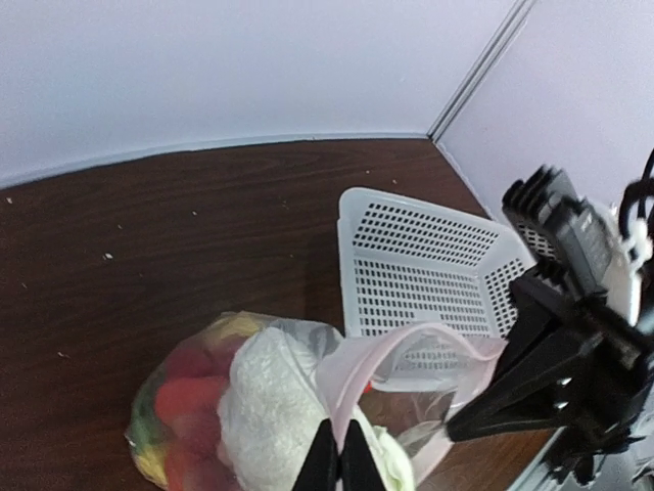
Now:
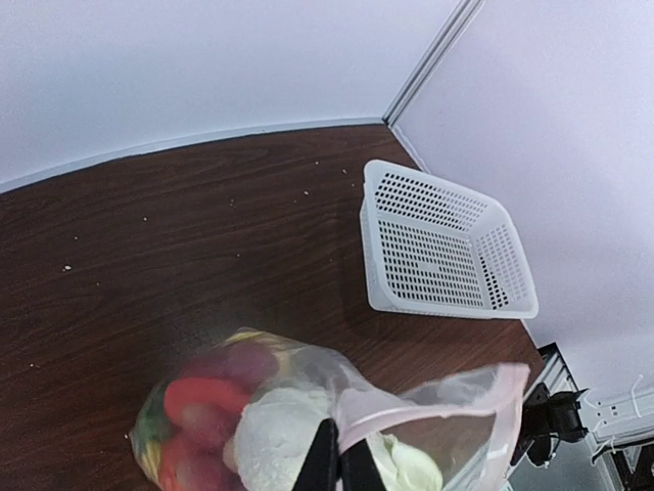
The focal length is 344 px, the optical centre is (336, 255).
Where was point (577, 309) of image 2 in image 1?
hidden
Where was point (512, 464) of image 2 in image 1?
[559, 483]
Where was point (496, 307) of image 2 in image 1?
hidden
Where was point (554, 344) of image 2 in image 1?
hidden
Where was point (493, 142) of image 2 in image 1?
[537, 157]
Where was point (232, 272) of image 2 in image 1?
[285, 272]
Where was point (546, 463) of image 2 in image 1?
[590, 484]
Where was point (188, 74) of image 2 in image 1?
[245, 72]
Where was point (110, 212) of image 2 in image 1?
[158, 204]
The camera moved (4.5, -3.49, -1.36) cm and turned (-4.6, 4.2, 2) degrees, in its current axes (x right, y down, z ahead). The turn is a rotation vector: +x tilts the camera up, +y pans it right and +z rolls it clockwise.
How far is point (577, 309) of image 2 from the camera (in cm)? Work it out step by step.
Same point in image 1: hidden, so can't triangulate
Estimated depth: about 61.5 cm
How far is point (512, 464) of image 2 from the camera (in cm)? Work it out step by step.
Same point in image 1: (559, 483)
Lens distortion: too large to triangulate
Estimated depth: about 48.4 cm
